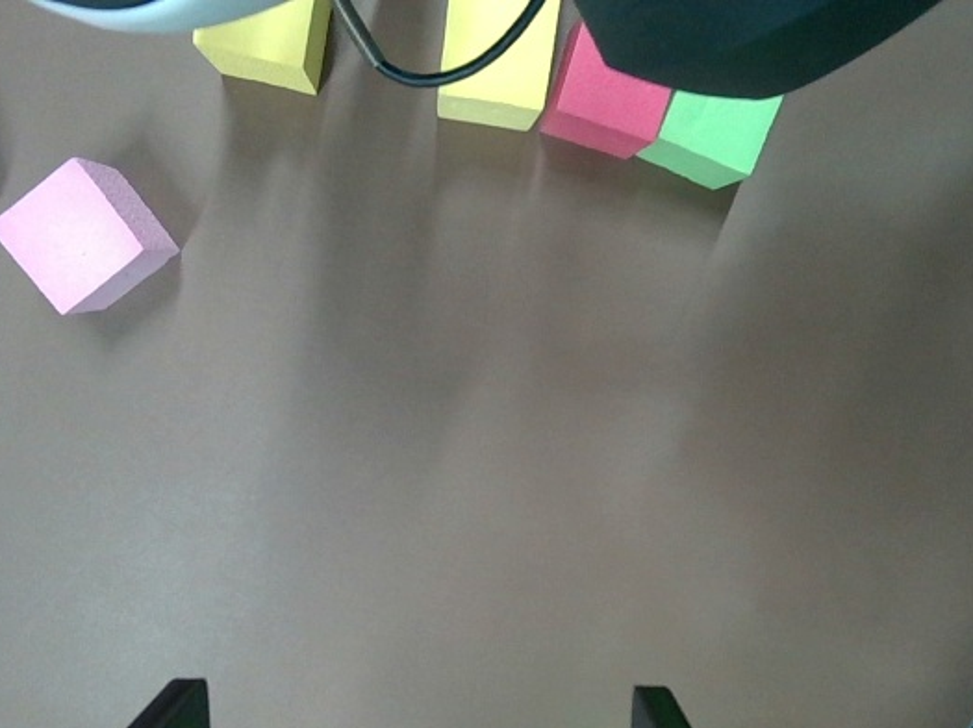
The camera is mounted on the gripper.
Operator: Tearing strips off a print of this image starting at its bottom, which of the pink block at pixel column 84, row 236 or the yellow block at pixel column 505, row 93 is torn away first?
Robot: The pink block
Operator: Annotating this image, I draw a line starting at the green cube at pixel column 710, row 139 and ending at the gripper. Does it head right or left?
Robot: Left
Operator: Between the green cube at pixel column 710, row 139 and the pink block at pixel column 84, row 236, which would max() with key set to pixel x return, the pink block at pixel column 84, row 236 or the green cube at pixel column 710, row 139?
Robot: The green cube
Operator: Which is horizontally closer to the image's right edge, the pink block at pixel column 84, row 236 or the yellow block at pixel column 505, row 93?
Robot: The yellow block
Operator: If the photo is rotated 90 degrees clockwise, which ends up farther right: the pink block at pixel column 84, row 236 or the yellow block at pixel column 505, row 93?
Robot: The yellow block
